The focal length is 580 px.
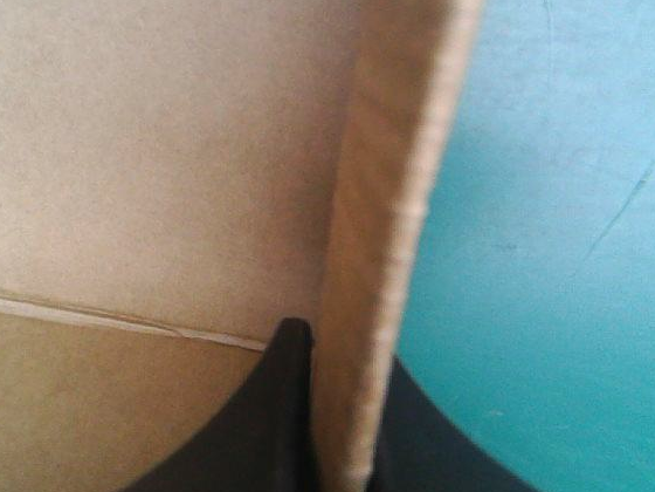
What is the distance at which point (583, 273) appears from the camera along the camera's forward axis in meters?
0.160

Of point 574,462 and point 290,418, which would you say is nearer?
point 290,418

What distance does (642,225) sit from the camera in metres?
0.153

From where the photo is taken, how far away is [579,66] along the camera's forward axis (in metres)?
0.138

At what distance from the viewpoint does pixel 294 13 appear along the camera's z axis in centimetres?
13.5

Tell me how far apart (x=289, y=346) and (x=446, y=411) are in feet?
0.307

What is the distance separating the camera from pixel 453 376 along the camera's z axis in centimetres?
17.7

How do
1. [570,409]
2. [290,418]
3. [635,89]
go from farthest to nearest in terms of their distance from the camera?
[570,409], [635,89], [290,418]

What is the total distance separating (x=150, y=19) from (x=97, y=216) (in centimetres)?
5.6

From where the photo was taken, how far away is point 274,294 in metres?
0.167

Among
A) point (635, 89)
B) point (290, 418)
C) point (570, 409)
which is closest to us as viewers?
point (290, 418)

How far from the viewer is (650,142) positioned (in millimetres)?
144

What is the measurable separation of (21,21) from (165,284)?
3.06 inches

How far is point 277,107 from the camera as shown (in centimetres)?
14.4

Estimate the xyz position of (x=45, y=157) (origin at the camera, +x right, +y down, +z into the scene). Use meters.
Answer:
(-0.076, -0.024, 0.155)

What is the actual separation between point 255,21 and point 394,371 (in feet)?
0.292

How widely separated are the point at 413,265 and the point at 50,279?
0.346ft

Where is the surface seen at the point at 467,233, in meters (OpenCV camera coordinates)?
(0.038, -0.003, 0.158)

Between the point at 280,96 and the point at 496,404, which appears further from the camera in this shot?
the point at 496,404

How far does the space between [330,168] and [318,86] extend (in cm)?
2.1

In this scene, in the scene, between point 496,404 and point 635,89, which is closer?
point 635,89

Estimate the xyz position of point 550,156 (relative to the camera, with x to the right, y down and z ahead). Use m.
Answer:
(0.057, -0.023, 0.148)

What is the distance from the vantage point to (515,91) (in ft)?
0.465
